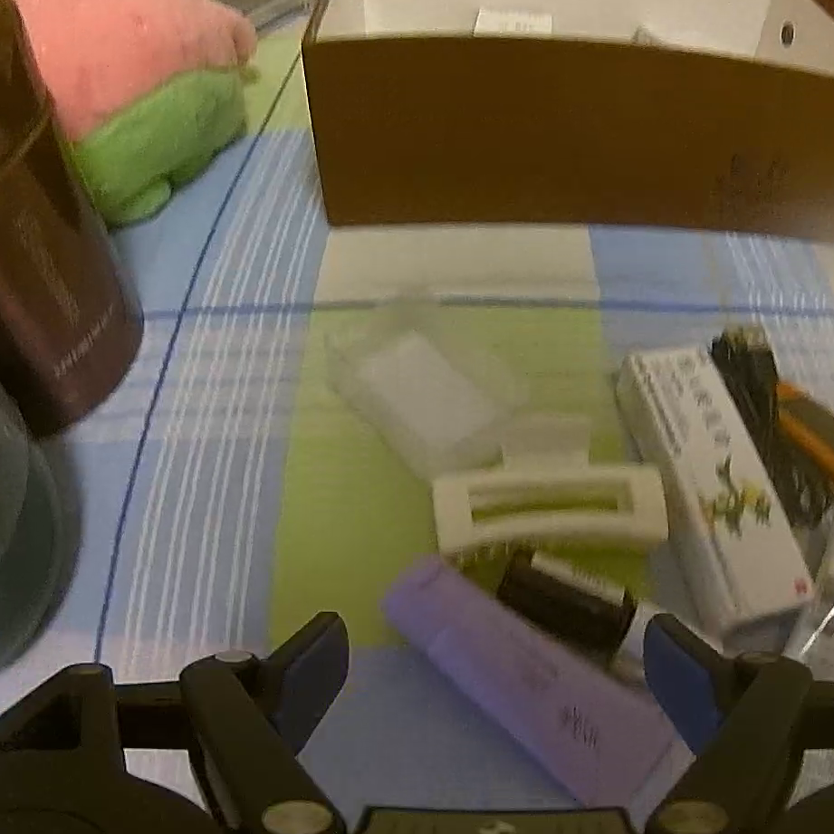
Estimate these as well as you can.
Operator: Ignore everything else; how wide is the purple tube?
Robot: About 34 millimeters.
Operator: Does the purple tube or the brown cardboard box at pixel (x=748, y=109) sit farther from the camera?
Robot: The brown cardboard box.
